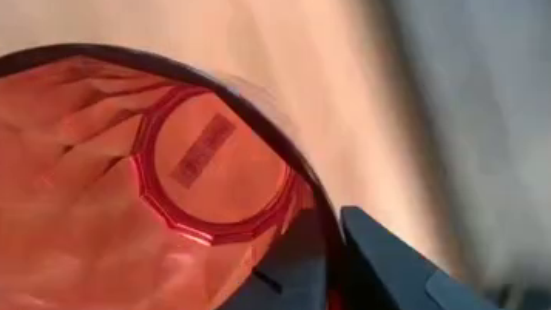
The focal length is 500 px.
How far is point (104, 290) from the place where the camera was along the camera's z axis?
139 mm

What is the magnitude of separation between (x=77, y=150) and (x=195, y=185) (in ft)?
0.110

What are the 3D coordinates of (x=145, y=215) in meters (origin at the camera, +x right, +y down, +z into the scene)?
(-0.037, 0.017, 0.143)

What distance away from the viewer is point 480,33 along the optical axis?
555 millimetres

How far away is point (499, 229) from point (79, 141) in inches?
17.97

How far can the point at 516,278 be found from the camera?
1.610ft

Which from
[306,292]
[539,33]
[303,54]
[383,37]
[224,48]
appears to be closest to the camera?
[306,292]

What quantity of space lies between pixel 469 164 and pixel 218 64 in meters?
0.280

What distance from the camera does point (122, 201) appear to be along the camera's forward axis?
0.143 metres

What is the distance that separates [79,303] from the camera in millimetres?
138

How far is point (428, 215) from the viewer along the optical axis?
0.434 meters

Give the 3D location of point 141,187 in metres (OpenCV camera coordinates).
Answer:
(-0.038, 0.009, 0.143)

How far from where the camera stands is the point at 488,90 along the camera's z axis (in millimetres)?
539

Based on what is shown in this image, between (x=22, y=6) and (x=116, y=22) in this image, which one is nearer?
(x=22, y=6)

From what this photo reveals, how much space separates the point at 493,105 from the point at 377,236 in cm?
50.4

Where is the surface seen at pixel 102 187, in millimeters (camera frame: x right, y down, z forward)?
(-49, 9, 142)

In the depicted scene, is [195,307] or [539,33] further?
[539,33]

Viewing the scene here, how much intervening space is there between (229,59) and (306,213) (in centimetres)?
26.8

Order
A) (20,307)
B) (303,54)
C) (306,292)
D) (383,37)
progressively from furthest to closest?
(383,37)
(303,54)
(20,307)
(306,292)

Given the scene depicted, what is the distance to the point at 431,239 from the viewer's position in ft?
1.409

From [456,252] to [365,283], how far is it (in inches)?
15.88

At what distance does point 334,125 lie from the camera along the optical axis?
0.392m

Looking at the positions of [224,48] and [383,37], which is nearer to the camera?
[224,48]
